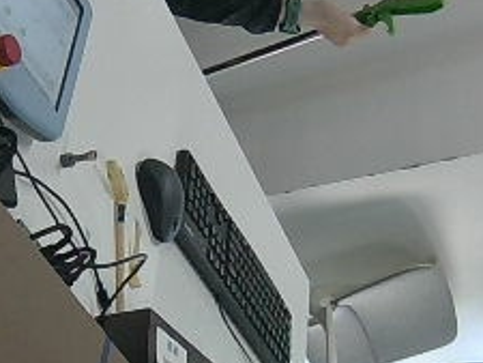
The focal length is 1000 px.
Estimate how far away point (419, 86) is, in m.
2.504
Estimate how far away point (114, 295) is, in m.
1.114
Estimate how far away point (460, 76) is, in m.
2.464
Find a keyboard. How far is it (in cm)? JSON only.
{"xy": [211, 239], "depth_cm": 140.9}
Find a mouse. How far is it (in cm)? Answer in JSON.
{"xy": [157, 181], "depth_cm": 124.8}
